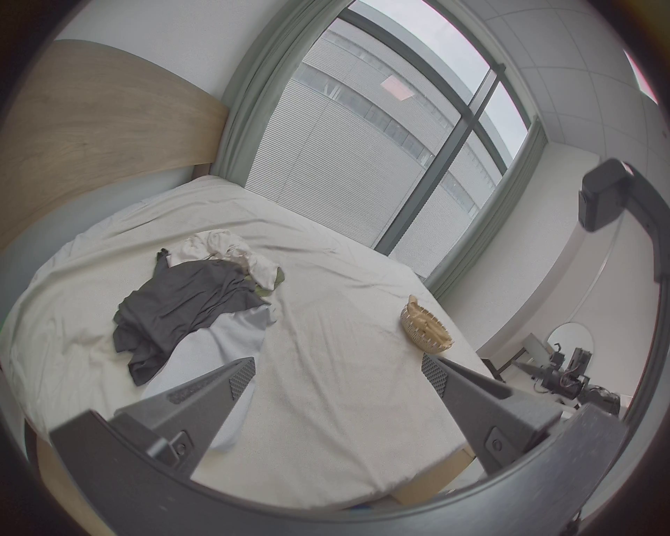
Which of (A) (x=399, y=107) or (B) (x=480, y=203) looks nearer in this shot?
(A) (x=399, y=107)

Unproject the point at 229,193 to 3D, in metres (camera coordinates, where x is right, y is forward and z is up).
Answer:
(-0.609, 0.916, 0.437)

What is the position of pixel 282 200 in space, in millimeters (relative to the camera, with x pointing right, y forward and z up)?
(-407, 1342, 533)

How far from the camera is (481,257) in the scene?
174.5 cm

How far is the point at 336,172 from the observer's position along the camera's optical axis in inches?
51.91

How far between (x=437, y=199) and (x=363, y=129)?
2.977ft

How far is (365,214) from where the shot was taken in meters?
1.558

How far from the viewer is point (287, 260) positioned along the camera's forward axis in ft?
2.294

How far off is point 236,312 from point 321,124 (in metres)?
1.371

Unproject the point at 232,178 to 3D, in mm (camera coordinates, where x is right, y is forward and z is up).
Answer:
(-710, 1082, 625)

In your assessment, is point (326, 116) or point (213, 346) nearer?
point (213, 346)

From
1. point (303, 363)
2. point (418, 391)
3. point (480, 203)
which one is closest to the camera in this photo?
point (303, 363)

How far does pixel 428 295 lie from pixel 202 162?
1.882 m

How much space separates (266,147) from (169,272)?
1212mm

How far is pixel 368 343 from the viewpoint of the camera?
560 mm

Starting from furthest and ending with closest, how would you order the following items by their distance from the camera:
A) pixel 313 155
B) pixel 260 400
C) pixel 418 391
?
pixel 313 155 → pixel 418 391 → pixel 260 400

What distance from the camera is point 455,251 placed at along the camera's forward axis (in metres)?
1.713

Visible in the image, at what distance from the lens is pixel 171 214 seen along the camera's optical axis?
50.3cm

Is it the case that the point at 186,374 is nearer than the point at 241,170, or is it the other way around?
the point at 186,374

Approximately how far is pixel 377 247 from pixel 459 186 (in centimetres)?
102.7

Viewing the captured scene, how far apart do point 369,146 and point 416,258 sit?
1.177 m

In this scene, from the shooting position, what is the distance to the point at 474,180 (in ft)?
4.677

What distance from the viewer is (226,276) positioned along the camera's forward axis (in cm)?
39.6
